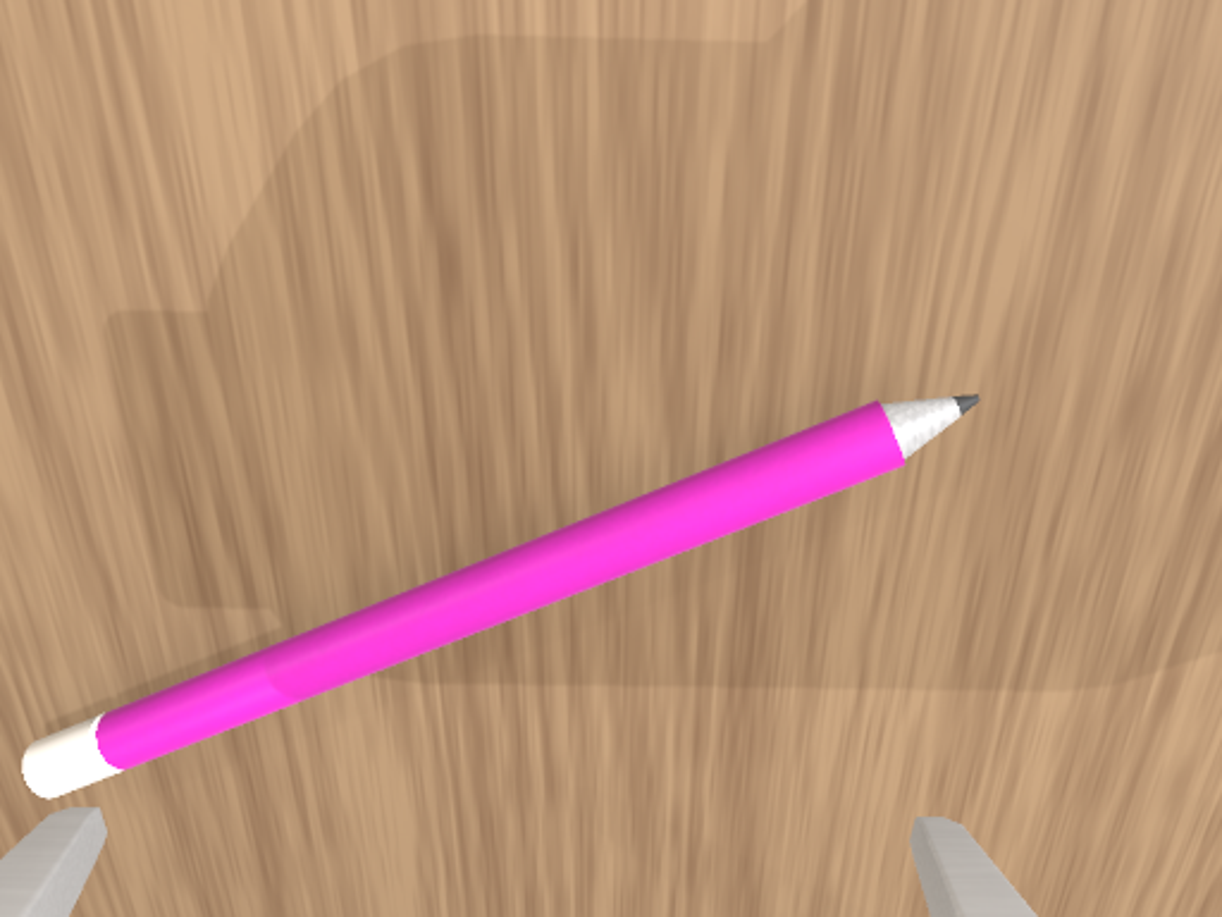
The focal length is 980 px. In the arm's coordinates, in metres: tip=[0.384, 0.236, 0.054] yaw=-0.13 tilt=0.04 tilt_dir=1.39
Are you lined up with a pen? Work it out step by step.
Pen: at (495, 591)
Going straight down, the gripper lands at: (531, 621)
Gap right in the picture ≈ -0.003 m
Gap up in the picture ≈ 0.010 m
Picture right, in the arm's axes = (cos(yaw), sin(yaw)) = (cos(-0.13), sin(-0.13)) = (0.992, -0.130)
Picture up, in the arm's axes = (-sin(yaw), cos(yaw)) = (0.130, 0.992)
Move = gap right × picture right + gap up × picture up = -0.003 × (0.992, -0.130) + 0.010 × (0.130, 0.992) = (-0.002, 0.010) m
New position = tip + move = (0.384, 0.236) + (-0.002, 0.010) = (0.382, 0.246) m
Distance to move = √((-0.002)² + 0.010²) = 0.010 m
Lined up (within 0.02 m)? 0.010 < 0.02, so yes
